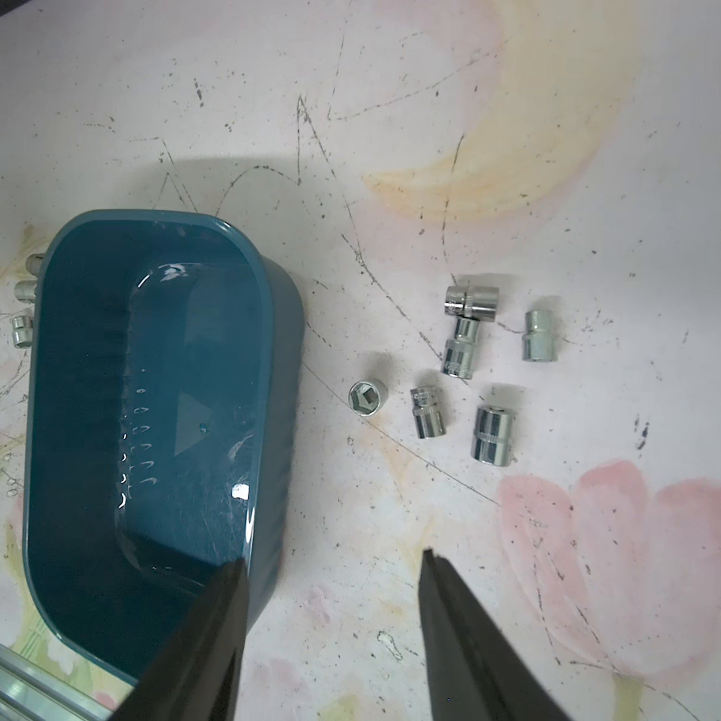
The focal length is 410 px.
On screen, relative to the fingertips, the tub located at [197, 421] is higher.
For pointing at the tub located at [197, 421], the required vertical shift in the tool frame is down.
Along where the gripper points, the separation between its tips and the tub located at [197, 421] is 0.172 metres.
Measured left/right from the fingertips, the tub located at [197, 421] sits 0.095 metres left.
